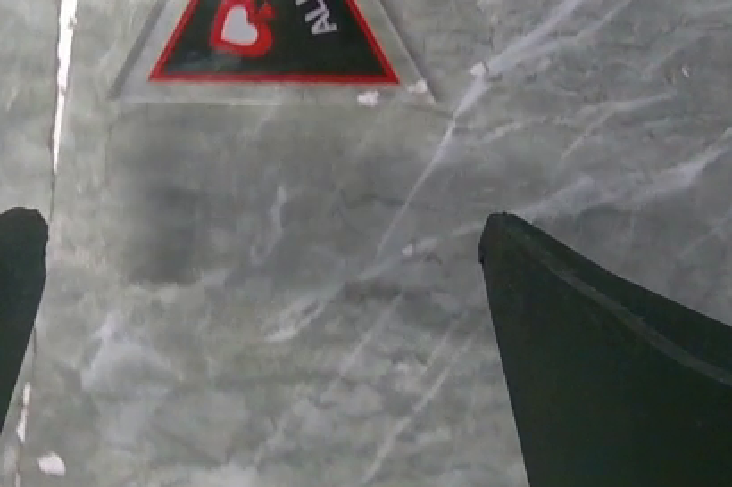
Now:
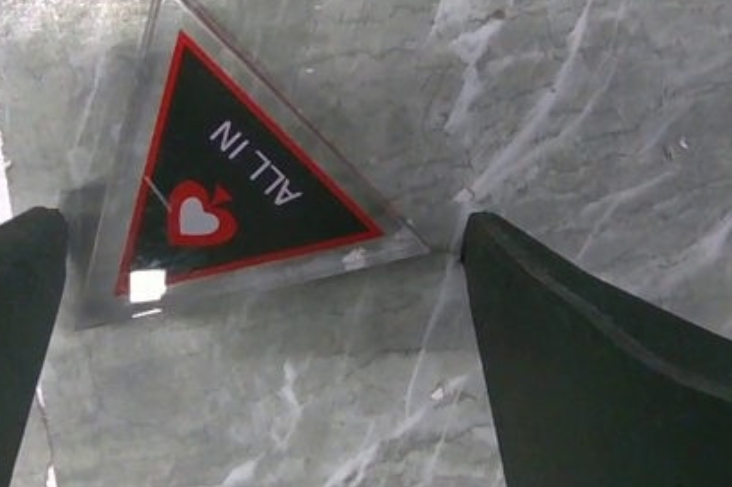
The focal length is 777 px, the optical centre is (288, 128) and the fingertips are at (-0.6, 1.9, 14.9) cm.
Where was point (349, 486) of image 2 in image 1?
[306, 316]
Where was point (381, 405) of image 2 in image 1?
[354, 247]
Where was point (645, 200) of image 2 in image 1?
[638, 116]
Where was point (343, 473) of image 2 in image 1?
[304, 303]
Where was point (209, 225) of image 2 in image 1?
[249, 36]
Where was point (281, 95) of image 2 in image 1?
out of view
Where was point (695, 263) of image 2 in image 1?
[669, 185]
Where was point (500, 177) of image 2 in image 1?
[515, 61]
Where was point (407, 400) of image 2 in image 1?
[380, 248]
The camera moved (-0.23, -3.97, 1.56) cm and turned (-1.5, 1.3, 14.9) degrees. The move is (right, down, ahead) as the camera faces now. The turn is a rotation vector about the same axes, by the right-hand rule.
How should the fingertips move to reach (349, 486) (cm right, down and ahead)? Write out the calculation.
Match in image 1: (306, 316)
Lens distortion: small
With the camera's turn undone = (306, 316) rotated by (1.5, -1.3, -14.9) degrees = (333, 286)
Shift in y = 286 − 486 = -200 px
Pixels from centre = 286 − 128 = 158 px
Depth = (focal length × move down − pixels from centre × move ahead) / shift = (777 × (-3.97) − 158 × 1.56) / (-200) = (-3084.69 − 246.48) / (-200) = -3331.17 / (-200) = 16.7 cm
Right of the camera = (x − centre x) × depth / focal length = (349 − 288) × 16.7 / 777 = 1.3 cm
Down from the camera = (y − centre y) × depth / focal length = (486 − 128) × 16.7 / 777 = 7.7 cm
Offset = (right, down, depth) − fingertips = (1.3, 7.7, 16.7) − (-0.6, 1.9, 14.9) = (1.9, 5.8, 1.8) cm
Between the fingers? no
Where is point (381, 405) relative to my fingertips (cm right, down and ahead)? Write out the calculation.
Match in image 1: (354, 247)
Lens distortion: small
With the camera's turn undone = (354, 247) rotated by (1.5, -1.3, -14.9) degrees = (362, 208)
Shift in y = 208 − 405 = -197 px
Pixels from centre = 208 − 128 = 80 px
Depth = (focal length × move down − pixels from centre × move ahead) / shift = (777 × (-3.97) − 80 × 1.56) / (-197) = (-3084.69 − 124.8) / (-197) = -3209.49 / (-197) = 16.3 cm
Right of the camera = (x − centre x) × depth / focal length = (381 − 288) × 16.3 / 777 = 2.0 cm
Down from the camera = (y − centre y) × depth / focal length = (405 − 128) × 16.3 / 777 = 5.8 cm
Offset = (right, down, depth) − fingertips = (2.0, 5.8, 16.3) − (-0.6, 1.9, 14.9) = (2.6, 3.9, 1.4) cm
Between the fingers? no
